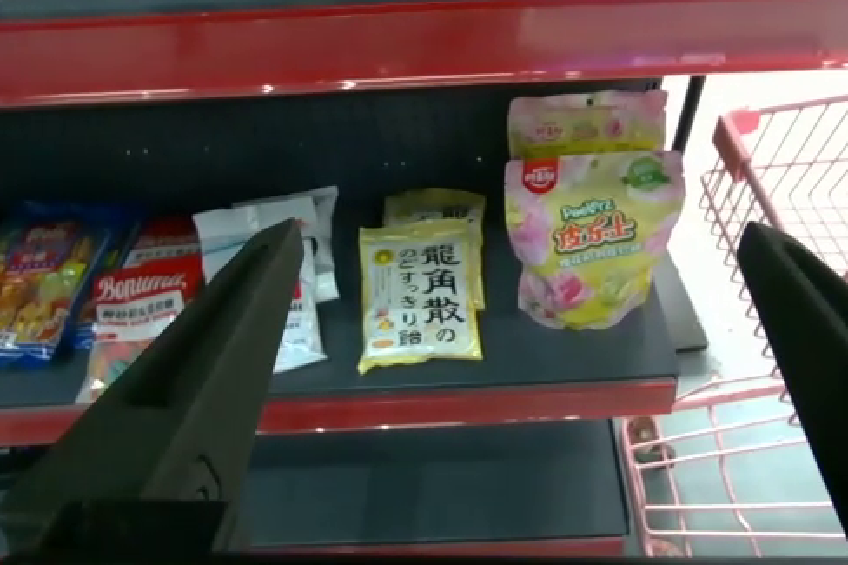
Check whether the yellow packet located at <416, 256> measures more than 10 inches from side to side.
Answer: no
How far into the scene is the yellow packet located at <416, 256>, counting from the camera? A rough figure will do. Say it as you would aloud.
Answer: twenty-six inches
